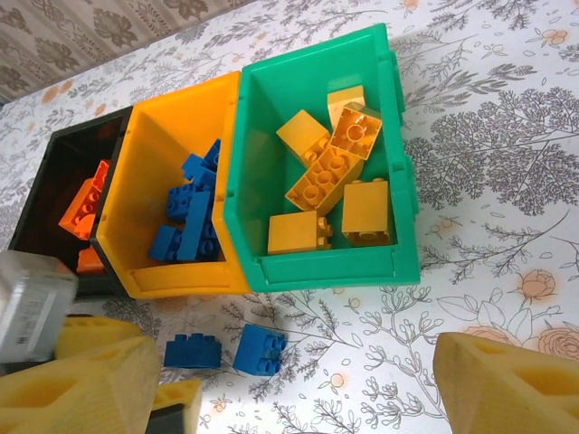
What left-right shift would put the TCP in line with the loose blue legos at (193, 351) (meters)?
left: 0.075
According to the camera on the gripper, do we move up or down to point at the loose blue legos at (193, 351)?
down
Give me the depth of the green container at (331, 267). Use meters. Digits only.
0.237
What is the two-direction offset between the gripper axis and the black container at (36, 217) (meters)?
left: 0.255 / down: 0.077
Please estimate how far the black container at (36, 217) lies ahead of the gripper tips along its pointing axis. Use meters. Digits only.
0.250
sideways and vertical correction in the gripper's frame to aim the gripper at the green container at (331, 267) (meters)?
right: 0.026 / down: 0.059
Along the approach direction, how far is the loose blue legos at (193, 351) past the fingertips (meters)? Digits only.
0.130
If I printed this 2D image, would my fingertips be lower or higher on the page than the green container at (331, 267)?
lower
